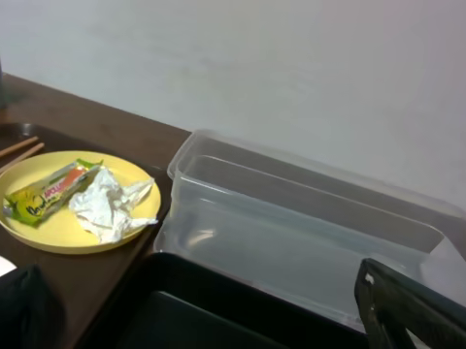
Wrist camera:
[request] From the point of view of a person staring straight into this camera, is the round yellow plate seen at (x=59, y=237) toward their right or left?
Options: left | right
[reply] right
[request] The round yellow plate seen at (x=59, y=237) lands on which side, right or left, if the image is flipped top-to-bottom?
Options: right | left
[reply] left
